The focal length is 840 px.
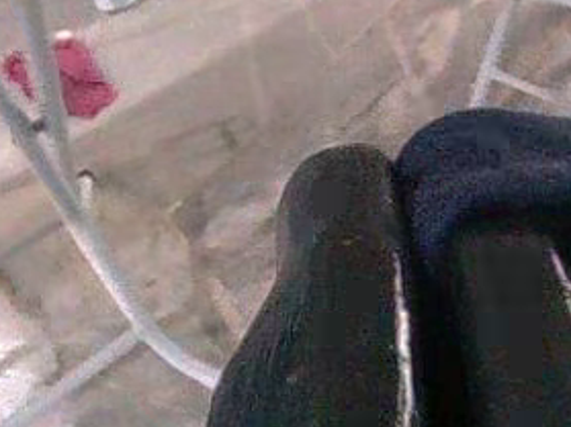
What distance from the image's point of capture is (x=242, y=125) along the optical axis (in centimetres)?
128.5

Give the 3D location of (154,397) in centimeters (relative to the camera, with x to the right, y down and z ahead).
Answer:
(-14.8, 21.1, 98.9)

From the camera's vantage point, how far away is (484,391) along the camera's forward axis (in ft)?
0.20

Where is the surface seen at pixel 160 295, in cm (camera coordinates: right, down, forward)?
(-15.6, 10.3, 108.6)

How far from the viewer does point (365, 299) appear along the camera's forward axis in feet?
0.22

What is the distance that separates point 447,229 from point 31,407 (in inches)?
35.50

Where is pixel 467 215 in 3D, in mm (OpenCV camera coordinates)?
(17, 0, 75)

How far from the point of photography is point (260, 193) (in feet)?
3.88

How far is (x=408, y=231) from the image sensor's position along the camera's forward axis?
0.252 ft

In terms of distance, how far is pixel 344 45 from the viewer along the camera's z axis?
1384mm

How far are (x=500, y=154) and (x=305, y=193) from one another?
0.086 feet

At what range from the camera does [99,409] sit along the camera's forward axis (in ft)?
3.24

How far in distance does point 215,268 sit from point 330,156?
1.02 meters

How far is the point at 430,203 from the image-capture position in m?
0.08

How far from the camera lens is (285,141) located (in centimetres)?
124.5
